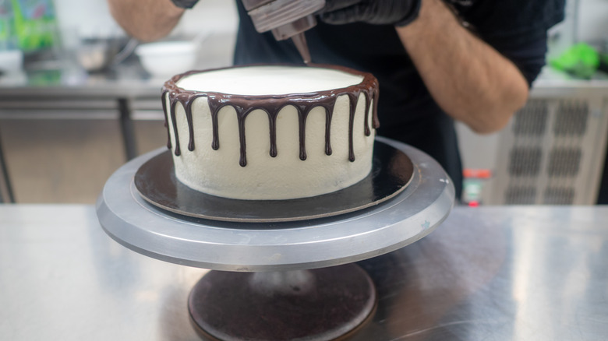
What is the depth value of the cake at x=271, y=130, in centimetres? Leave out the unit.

55.0

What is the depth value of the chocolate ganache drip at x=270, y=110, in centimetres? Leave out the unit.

54.6

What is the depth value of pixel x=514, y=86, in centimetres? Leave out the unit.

77.3

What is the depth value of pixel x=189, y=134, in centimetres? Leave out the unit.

57.7

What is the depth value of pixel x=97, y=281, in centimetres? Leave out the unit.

61.8

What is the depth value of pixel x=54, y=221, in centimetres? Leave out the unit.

70.6

